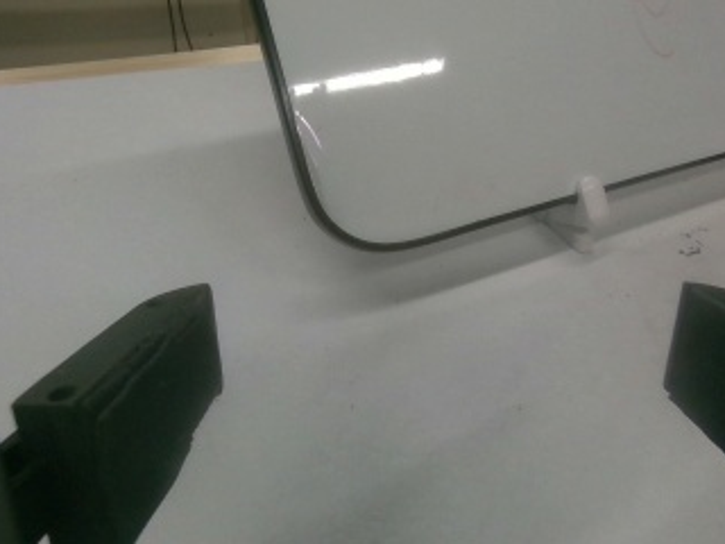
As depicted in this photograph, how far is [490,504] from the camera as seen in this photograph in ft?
0.467

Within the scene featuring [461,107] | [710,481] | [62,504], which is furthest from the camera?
[461,107]

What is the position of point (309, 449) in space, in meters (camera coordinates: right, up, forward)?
(-0.016, -0.056, 0.155)

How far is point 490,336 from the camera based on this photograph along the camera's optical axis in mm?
189

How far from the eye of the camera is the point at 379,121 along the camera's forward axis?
0.184m

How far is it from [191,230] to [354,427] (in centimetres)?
12.8

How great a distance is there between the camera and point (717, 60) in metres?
0.239

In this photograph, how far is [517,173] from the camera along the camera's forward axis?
0.203 m

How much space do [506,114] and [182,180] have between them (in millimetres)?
168

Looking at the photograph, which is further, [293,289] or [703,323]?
[293,289]

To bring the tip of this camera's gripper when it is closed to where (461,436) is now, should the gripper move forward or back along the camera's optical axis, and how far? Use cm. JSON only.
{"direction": "forward", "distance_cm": 4.7}

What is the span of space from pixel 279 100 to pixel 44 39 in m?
1.286

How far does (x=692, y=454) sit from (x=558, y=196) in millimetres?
111

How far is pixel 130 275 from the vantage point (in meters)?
0.213

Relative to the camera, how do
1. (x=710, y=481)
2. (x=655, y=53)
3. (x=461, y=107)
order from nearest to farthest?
1. (x=710, y=481)
2. (x=461, y=107)
3. (x=655, y=53)

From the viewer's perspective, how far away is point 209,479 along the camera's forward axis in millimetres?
148

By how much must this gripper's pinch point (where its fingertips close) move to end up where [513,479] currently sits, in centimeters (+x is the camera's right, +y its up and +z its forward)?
(2.9, -5.7, 3.6)

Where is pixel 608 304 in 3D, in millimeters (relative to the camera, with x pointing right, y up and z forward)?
(104, -14, 201)

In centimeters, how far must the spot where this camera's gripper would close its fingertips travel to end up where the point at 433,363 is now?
7.4

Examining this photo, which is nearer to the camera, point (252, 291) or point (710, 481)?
point (710, 481)

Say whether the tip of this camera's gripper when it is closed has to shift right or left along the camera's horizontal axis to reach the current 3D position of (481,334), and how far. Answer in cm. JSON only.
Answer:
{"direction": "right", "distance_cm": 2.9}

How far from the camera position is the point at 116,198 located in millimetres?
253

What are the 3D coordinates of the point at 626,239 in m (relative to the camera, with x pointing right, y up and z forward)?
(0.130, 0.016, 0.233)

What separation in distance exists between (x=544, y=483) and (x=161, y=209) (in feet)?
0.678

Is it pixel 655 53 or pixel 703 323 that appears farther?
pixel 655 53

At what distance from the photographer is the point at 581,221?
0.215 meters

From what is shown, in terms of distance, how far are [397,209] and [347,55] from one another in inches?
2.34
